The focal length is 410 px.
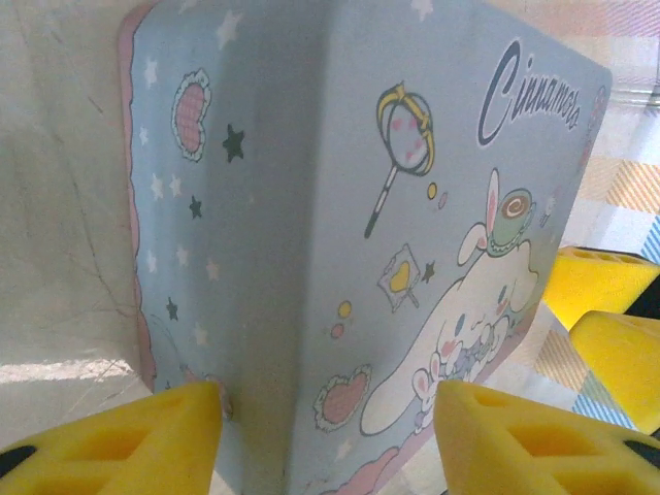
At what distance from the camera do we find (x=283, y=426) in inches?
3.30

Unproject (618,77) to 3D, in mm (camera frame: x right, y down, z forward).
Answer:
(358, -208, 488)

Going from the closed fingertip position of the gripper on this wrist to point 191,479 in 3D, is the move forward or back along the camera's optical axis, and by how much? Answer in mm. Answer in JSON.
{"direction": "back", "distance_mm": 18}

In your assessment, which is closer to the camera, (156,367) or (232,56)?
(232,56)

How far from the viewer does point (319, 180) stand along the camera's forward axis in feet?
0.206

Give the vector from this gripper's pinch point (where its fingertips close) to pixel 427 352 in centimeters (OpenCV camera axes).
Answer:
(2.9, -0.6, 2.2)

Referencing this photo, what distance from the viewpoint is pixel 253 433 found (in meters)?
0.090

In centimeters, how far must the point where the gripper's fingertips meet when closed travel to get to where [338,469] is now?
2.2

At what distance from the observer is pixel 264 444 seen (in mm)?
89

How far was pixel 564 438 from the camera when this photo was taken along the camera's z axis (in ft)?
0.225

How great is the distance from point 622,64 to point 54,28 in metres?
0.596

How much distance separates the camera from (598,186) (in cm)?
62.0

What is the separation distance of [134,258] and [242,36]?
79 mm

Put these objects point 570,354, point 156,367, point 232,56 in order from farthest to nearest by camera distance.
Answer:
point 570,354
point 156,367
point 232,56

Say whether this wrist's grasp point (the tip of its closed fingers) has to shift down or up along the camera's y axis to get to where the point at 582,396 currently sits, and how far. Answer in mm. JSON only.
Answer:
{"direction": "down", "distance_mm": 238}

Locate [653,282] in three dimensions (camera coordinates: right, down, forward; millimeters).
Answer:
(168, 17, 205)

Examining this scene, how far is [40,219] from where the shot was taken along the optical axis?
10.1 cm

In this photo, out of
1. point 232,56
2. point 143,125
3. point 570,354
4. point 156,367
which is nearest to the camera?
point 232,56

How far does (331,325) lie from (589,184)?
24.79 inches

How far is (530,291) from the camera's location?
0.184m

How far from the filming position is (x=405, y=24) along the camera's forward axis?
0.208 ft

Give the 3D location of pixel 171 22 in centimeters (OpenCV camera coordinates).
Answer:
(-3.0, -4.5, 8.0)

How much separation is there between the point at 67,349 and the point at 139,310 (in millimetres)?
22

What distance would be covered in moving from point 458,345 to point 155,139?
0.110 m

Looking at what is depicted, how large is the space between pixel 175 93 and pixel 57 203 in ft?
0.159

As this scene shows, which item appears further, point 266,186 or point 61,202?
point 61,202
